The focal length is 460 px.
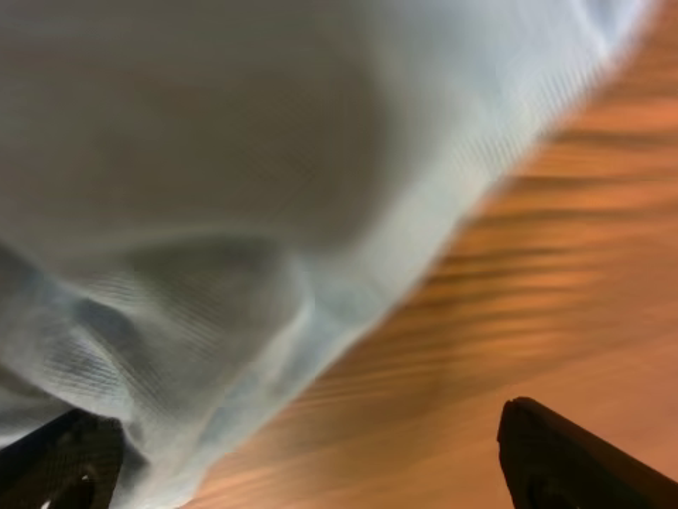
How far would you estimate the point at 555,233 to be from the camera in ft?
0.37

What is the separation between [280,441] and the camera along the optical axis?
0.12 metres

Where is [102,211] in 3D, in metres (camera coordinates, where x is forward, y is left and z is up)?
(0.077, 0.041, 0.007)

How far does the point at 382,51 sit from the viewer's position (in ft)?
0.26

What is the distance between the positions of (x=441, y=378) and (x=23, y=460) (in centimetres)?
9.7

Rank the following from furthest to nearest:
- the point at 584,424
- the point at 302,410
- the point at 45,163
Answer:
1. the point at 584,424
2. the point at 302,410
3. the point at 45,163

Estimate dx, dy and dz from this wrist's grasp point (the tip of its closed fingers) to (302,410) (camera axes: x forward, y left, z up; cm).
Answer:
(2.2, 0.3, -0.5)

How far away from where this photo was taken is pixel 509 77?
0.292 feet

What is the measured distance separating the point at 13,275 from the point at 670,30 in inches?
5.29

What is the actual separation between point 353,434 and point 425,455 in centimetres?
3.0

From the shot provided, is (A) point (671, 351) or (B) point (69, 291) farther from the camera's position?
(A) point (671, 351)

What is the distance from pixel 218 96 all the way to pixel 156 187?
19mm

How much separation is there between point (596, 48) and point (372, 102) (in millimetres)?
47

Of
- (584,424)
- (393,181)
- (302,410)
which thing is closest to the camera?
(393,181)

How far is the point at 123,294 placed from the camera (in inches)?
3.36

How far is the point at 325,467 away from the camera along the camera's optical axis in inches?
5.14

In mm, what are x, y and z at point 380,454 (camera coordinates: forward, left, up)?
(135, -12, -59)

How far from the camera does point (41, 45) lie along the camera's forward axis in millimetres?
63

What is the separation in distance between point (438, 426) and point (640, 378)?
0.246 ft

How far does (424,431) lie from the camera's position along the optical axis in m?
0.14

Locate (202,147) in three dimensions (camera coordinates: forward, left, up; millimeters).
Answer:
(77, 23, 18)

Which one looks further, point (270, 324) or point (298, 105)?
point (270, 324)

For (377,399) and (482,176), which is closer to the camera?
(482,176)

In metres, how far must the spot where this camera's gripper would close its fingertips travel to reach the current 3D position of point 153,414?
0.04

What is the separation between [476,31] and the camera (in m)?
0.08

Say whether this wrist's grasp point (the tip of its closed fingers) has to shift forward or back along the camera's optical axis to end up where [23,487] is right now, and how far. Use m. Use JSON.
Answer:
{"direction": "back", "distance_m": 0.034}

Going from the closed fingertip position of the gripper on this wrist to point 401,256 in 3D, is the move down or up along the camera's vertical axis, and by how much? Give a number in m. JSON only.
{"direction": "up", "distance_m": 0.034}
